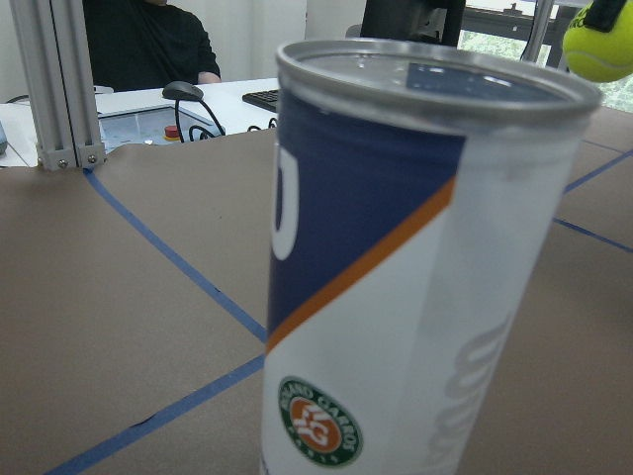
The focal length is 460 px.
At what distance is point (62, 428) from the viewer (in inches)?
9.95

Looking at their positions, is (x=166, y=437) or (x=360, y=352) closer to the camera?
(x=360, y=352)

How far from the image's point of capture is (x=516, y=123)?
83 mm

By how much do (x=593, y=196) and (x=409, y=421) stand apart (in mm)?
622

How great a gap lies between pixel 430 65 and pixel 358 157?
2.68 inches

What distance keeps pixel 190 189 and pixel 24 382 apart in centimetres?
28.9

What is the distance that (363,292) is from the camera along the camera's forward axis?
10.5 cm

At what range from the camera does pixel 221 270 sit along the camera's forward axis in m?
0.395

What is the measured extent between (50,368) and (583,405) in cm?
34.5

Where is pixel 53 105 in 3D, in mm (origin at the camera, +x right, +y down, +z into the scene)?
(-284, -145, 495)

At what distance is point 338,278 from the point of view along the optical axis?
0.351ft

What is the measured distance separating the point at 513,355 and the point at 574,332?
0.224 feet

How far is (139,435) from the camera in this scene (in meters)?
0.254

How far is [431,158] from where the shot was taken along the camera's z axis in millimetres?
86

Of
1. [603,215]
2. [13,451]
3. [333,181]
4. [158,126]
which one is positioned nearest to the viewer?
[333,181]

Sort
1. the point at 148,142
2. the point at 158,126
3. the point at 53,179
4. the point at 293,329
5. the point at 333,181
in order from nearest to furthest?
1. the point at 333,181
2. the point at 293,329
3. the point at 53,179
4. the point at 148,142
5. the point at 158,126

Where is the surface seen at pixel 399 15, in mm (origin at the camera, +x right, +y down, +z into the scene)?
(185, -503, 1029)

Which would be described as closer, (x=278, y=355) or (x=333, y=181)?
(x=333, y=181)

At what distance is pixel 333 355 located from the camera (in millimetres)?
118

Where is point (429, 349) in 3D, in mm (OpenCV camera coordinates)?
(27, 26, 109)

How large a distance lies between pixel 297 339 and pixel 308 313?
0.011 metres

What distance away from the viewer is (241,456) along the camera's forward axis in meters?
0.249

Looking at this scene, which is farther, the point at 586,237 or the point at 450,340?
the point at 586,237
